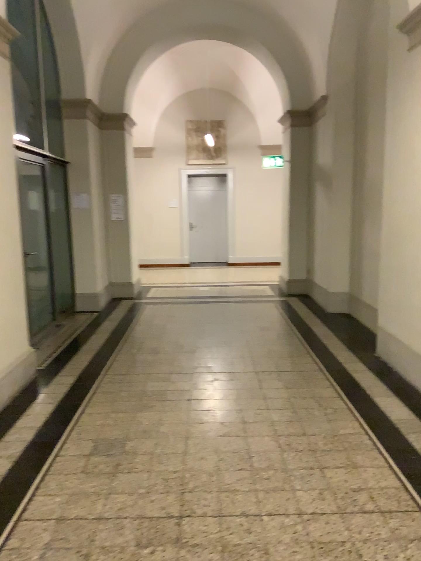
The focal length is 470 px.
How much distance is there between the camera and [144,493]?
2521 millimetres

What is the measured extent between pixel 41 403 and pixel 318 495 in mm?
2278

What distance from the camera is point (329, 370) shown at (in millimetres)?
4285

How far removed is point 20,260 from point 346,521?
10.00 ft

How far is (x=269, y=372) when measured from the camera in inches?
168

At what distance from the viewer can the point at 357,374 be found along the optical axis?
412 cm

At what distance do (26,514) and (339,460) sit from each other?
70.0 inches

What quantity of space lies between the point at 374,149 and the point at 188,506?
3.74 m

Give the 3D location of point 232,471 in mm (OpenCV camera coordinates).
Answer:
(133, 1148, 2713)

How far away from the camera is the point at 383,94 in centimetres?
442

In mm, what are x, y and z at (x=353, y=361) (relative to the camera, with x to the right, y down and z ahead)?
(1375, 837, 4465)

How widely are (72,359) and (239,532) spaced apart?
2.98 m

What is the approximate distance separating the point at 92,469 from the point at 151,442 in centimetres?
43

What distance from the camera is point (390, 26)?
4.32m

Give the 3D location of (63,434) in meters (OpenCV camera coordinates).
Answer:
(-0.99, 1.08, 3.15)

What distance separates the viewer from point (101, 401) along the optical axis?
12.1 feet

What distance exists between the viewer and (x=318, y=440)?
9.99ft

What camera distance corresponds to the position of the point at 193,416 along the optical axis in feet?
11.2
